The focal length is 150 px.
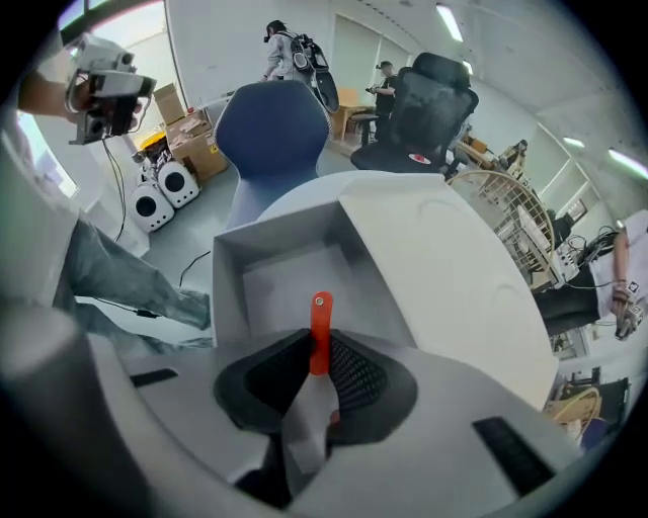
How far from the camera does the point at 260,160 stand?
0.599 m

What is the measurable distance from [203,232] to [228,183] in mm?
577

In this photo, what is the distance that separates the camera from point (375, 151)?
2.723ft

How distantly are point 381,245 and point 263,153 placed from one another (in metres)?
0.708

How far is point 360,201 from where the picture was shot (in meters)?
0.129

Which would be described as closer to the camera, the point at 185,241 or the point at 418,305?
the point at 418,305

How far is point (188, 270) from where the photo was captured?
87.4cm

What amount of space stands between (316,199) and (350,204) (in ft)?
0.388

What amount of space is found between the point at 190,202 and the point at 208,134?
0.687 metres

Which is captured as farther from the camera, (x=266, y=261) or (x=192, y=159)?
(x=192, y=159)

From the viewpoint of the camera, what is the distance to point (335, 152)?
2.246 metres

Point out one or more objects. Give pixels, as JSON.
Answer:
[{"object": "red utility knife", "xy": [320, 334]}]

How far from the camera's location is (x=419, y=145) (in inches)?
31.34

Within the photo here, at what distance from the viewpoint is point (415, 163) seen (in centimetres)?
79.3

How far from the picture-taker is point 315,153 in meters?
0.611

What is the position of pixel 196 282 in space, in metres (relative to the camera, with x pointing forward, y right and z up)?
(0.840, -0.833, -0.186)

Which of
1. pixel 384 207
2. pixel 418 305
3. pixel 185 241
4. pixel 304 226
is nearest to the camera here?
pixel 418 305

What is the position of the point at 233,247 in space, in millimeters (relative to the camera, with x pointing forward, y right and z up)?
(135, -86, 7)
